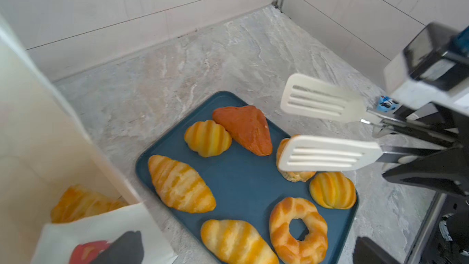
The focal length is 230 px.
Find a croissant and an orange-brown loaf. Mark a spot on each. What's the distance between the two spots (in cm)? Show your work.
Croissant: pixel (183, 191), depth ≈ 37.8 cm
Orange-brown loaf: pixel (302, 254), depth ≈ 37.2 cm
Offset across the image ≈ 21.6 cm
Depth offset = 37.8 - 37.2 = 0.6 cm
Straight-line distance = sqrt(offset across the image^2 + depth offset^2) = sqrt(21.6^2 + 0.6^2) = 21.6 cm
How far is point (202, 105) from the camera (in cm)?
52.8
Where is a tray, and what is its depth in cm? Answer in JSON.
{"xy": [243, 178], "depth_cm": 45.1}
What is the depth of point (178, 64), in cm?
60.3
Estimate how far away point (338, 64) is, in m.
0.72
